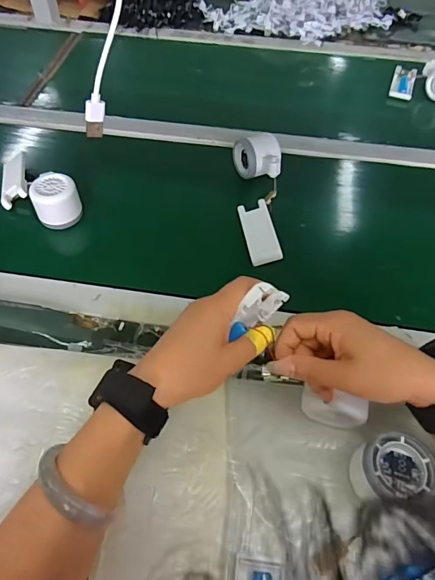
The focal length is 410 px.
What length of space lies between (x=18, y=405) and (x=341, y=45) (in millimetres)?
898

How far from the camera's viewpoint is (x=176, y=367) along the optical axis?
300 mm

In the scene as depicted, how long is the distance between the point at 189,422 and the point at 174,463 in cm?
3.9

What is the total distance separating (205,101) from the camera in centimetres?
87.0

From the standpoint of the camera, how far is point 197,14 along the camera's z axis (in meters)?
0.909

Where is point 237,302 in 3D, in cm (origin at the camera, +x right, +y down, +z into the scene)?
(1.6, 1.0, 33.1)

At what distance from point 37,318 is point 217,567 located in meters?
0.301

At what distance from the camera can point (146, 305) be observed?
18.98 inches

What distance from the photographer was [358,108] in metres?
0.784

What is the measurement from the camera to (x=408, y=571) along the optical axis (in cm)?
32.0

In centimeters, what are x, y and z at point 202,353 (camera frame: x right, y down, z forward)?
(-1.1, 4.7, 30.7)

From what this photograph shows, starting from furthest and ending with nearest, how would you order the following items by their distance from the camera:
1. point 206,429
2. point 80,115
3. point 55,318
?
point 80,115 → point 55,318 → point 206,429

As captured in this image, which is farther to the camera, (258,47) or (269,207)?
(258,47)

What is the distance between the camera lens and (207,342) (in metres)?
0.309

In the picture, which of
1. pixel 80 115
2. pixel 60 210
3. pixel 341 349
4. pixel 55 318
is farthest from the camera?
pixel 80 115

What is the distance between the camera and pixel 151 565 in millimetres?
338

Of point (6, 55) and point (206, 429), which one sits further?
point (6, 55)

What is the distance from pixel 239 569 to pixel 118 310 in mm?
276

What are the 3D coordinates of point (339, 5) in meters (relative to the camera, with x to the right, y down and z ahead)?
(0.268, -0.627, 0.889)

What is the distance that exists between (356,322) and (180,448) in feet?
0.642

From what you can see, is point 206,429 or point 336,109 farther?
point 336,109

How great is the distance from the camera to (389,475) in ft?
1.121

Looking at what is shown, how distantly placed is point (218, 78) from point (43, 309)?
0.639 meters
